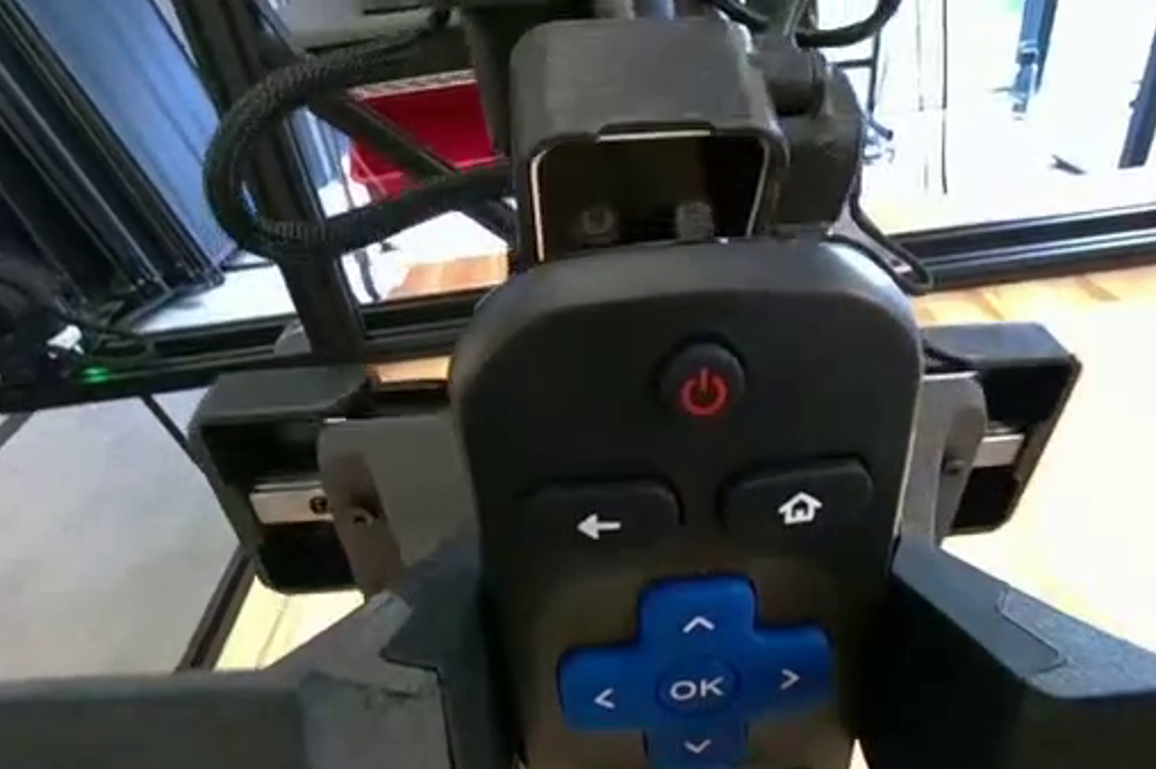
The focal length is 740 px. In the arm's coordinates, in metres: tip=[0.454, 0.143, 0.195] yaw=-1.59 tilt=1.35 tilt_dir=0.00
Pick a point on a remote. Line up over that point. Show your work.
Remote: at (692, 585)
Spot straight below the gripper: (689, 529)
Offset right in the image ≈ 0.000 m
Offset up in the image ≈ -0.030 m
Image right, in the arm's axes = (cos(yaw), sin(yaw)) = (cos(-1.59), sin(-1.59)) = (-0.019, -1.000)
Image up, in the arm's axes = (-sin(yaw), cos(yaw)) = (1.000, -0.019)
Move = offset right × image right + offset up × image up = 0.000 × (-0.019, -1.000) + (-0.030) × (1.000, -0.019) = (-0.030, 0.001) m
Goal = tip + move = (0.454, 0.143) + (-0.030, 0.001) = (0.424, 0.144) m
Length of the move = √((-0.030)² + 0.001²) = 0.030 m
Lined up before the move (within 0.02 m)? 0.030 ≥ 0.02, so no
